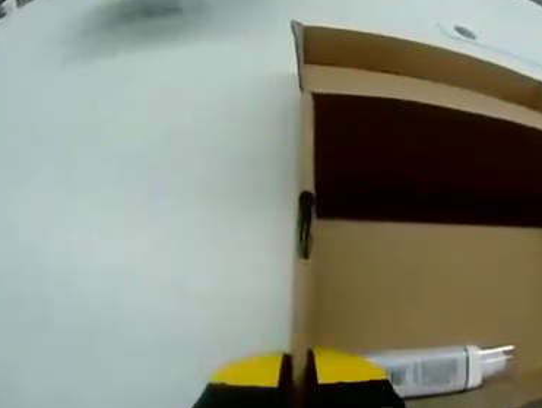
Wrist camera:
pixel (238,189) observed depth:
232 millimeters
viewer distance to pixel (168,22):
397 millimeters
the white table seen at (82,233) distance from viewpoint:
219 millimeters
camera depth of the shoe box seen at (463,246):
190 millimeters
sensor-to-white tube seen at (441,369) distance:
132 millimeters
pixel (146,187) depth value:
237 millimeters
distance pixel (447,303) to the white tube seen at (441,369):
51 millimeters
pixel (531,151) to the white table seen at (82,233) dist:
345 millimeters
